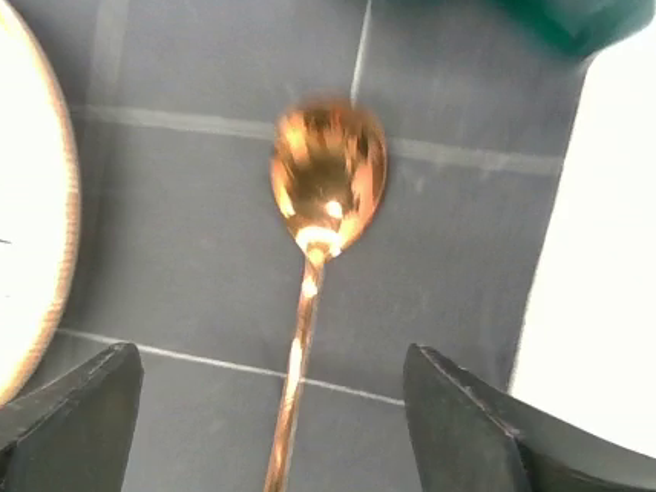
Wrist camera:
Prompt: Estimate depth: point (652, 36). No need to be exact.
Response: 0.21 meters

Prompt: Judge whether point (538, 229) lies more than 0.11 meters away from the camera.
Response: Yes

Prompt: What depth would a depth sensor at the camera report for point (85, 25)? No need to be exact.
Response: 0.24 meters

